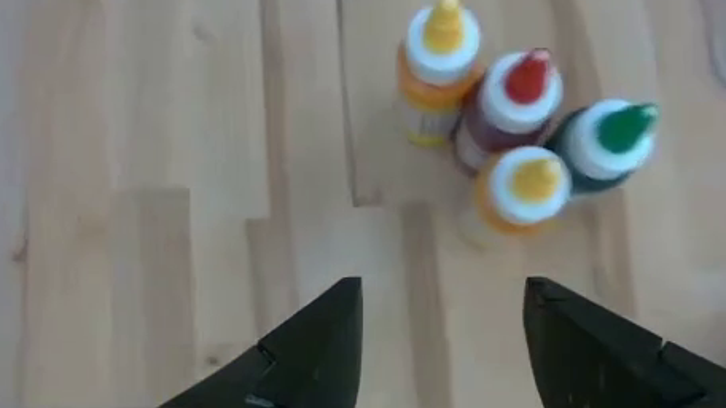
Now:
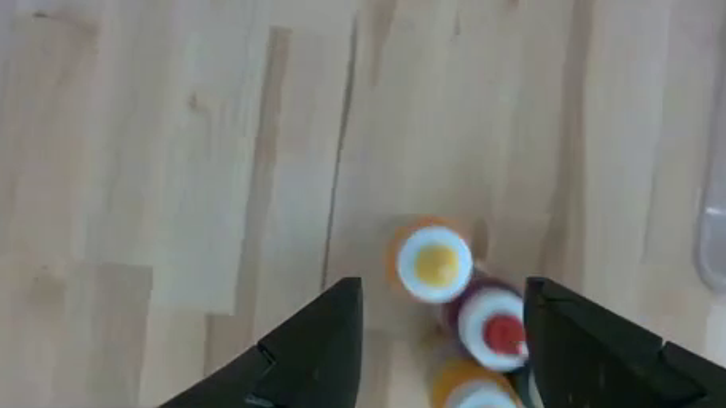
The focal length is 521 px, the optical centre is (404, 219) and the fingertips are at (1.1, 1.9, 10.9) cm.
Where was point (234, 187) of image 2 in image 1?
[249, 96]
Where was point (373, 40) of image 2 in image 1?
out of view
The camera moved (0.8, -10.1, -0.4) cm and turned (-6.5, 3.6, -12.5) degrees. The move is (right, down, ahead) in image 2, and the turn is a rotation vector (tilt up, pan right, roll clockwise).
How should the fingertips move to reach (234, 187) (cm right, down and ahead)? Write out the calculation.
Same point in image 1: (249, 96)
Lens distortion: small
Without the rotation = (249, 96) rotated by (6.5, -3.6, 12.5) degrees = (245, -8)
Disparity in y = -8 - 187 = -195 px
Pixels from centre = -8 - 219 = -227 px
Depth = (focal length * move down - pixels from centre * move ahead) / disparity = (521 * (-10.1) - (-227) * (-0.4)) / (-195) = (-5262.1 - 90.8) / (-195) = -5352.9 / (-195) = 27.5 cm
Right of the camera = (x - centre x) * depth / focal length = (234 - 404) * 27.5 / 521 = -9.0 cm
Down from the camera = (y - centre y) * depth / focal length = (187 - 219) * 27.5 / 521 = -1.7 cm
Offset = (right, down, depth) - fingertips = (-9.0, -1.7, 27.5) - (1.1, 1.9, 10.9) = (-10.1, -3.6, 16.6) cm
Would the fingertips close on that exact spot? no
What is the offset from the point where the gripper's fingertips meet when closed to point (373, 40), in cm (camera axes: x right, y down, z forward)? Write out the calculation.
Same point in image 1: out of view, so can't triangulate
Depth by eye: about 28.0 cm
Right of the camera = (x - centre x) * depth / focal length = (373 - 404) * 28.0 / 521 = -1.7 cm
Down from the camera = (y - centre y) * depth / focal length = (40 - 219) * 28.0 / 521 = -9.6 cm
Offset = (right, down, depth) - fingertips = (-1.7, -9.6, 28.0) - (1.1, 1.9, 10.9) = (-2.8, -11.5, 17.1) cm
Would the fingertips close on that exact spot? no
